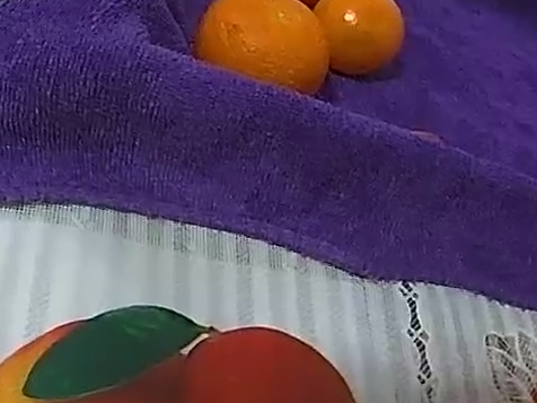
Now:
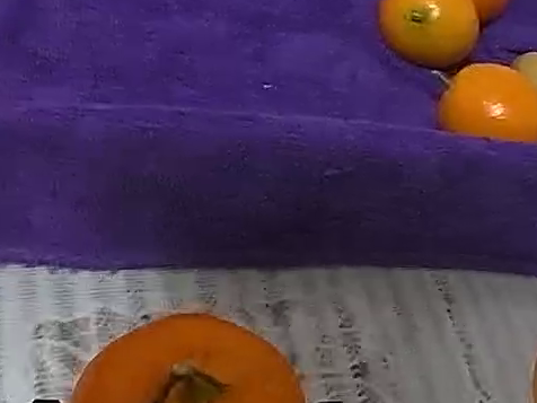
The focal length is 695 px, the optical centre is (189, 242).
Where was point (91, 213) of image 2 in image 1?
[536, 264]
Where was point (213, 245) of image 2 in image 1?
out of view
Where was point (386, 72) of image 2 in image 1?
out of view
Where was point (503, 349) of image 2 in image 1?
out of view
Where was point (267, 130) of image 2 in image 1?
out of view
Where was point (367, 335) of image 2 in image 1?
out of view
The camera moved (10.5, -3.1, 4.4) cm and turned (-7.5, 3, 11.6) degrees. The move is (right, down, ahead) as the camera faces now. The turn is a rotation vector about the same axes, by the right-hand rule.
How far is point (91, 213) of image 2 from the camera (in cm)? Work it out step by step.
Same point in image 1: (536, 264)
Lens distortion: too large to triangulate
Depth by eye ≈ 13.8 cm
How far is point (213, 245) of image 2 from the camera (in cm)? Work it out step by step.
Same point in image 1: out of view, so can't triangulate
Depth by eye ≈ 15.1 cm
